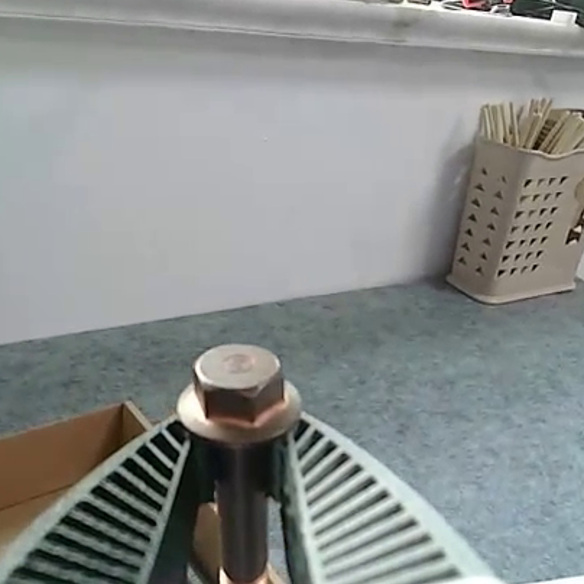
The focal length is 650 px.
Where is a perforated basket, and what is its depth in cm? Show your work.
Location: (531, 208)
Opposite edges: (515, 300), (547, 154)
Size in the image = √((547 - 515)² + (300 - 154)²) = 149 px
True size ≈ 15.3 cm
Distance from the camera = focal length × true size / size in the image = 650 × 15.3 / 149 = 66.7 cm
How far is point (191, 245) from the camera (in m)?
0.55
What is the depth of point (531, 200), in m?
0.62
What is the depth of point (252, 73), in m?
0.50
